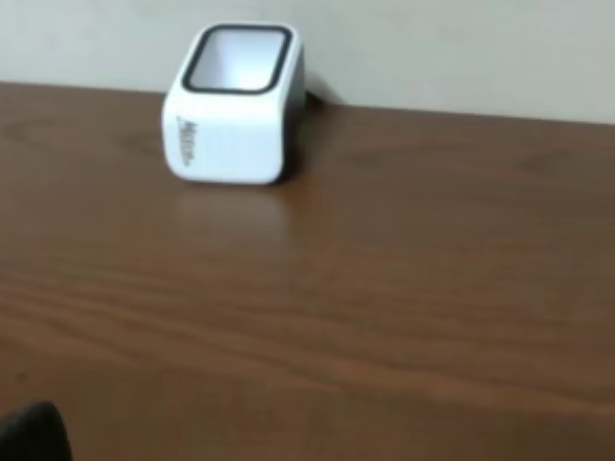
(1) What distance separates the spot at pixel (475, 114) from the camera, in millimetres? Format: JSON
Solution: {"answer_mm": 604}
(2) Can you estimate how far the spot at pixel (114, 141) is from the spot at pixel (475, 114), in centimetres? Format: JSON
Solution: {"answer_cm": 31.4}
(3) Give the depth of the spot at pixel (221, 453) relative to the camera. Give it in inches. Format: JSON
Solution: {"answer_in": 12.2}
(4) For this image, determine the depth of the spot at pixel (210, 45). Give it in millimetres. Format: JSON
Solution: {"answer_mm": 541}
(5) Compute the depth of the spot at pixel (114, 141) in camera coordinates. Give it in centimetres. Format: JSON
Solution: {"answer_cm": 59.6}
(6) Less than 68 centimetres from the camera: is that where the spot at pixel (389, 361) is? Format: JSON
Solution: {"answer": true}
